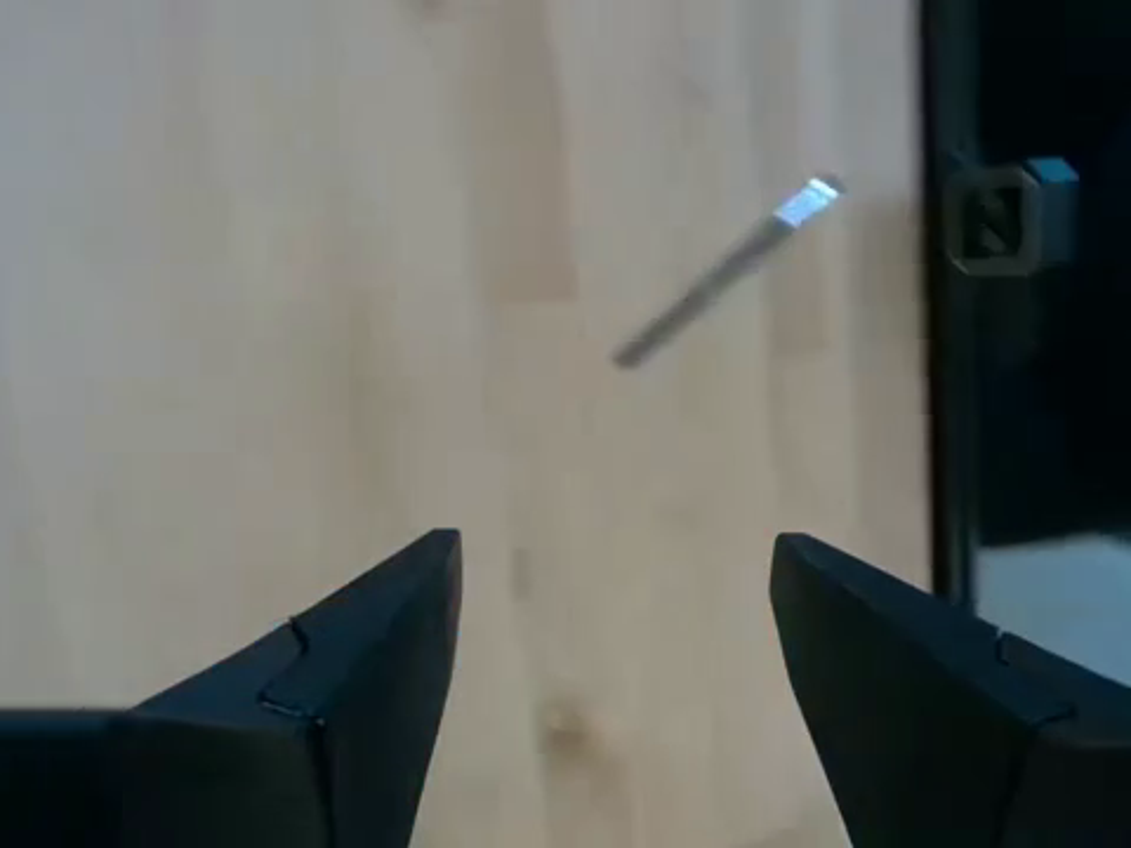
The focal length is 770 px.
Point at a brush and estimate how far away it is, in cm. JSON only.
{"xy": [729, 274], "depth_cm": 36.4}
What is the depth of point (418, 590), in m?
0.083
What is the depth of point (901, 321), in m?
0.395
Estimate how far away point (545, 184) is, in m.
0.334
